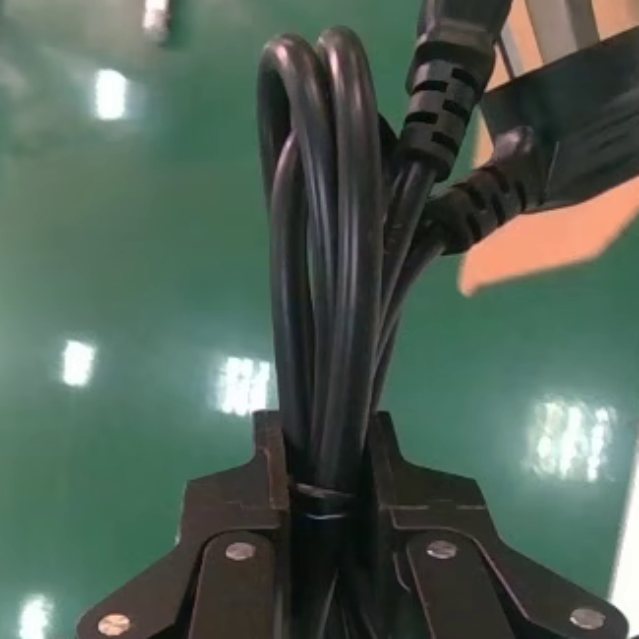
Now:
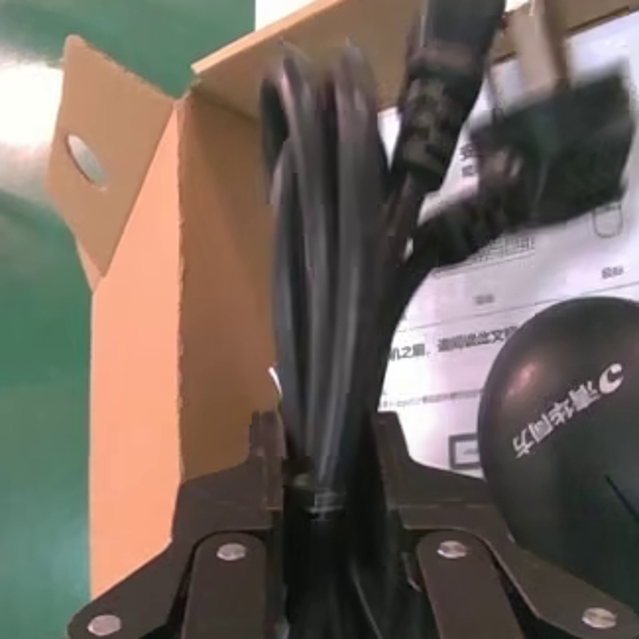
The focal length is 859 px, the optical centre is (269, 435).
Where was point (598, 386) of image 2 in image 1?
out of view
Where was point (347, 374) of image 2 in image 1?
moved
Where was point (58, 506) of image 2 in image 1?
[248, 254]
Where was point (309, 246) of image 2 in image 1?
moved
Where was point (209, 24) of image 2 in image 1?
out of view
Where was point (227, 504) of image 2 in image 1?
on the gripper
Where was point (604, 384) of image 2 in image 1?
out of view
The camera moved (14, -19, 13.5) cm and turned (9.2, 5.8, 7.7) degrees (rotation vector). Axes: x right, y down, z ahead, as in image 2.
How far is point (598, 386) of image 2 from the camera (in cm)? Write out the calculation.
Same point in image 1: out of view, so can't triangulate
Depth ≈ 18.4 cm
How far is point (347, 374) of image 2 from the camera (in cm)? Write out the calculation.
Same point in image 1: it moved, so can't triangulate
Depth ≈ 14.6 cm
